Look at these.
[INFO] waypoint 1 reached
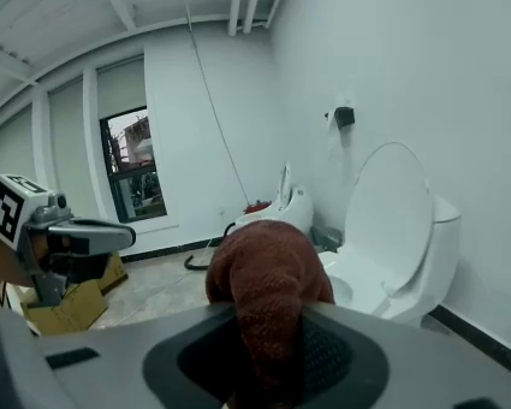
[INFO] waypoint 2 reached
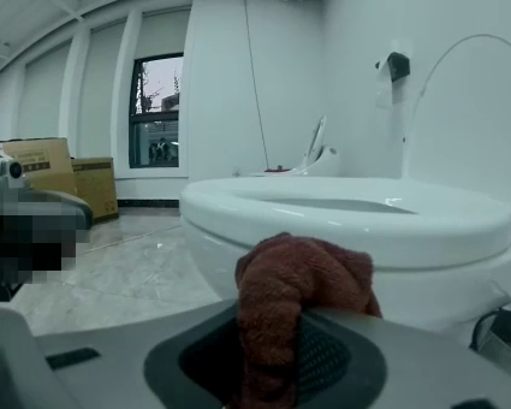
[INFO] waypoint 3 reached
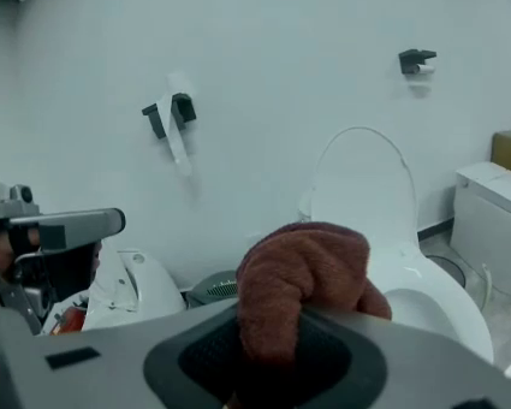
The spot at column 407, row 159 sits 749 mm from the camera.
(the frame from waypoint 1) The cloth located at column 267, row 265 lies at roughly 87 mm from the camera.
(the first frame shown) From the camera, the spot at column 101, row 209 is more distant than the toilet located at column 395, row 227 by 1375 mm.
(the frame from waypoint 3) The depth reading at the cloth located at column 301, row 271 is 85 mm.
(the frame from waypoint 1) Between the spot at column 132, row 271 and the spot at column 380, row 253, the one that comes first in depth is the spot at column 380, row 253.
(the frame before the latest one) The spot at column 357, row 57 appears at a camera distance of 1055 mm.
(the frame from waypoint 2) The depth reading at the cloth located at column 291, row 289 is 79 mm.
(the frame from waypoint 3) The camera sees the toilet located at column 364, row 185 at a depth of 471 mm.
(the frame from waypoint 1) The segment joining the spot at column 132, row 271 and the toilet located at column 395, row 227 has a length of 2302 mm.
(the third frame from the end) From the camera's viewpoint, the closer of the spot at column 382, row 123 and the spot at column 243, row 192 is the spot at column 382, row 123.
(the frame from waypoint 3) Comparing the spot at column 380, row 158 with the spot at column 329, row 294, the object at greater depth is the spot at column 380, row 158.
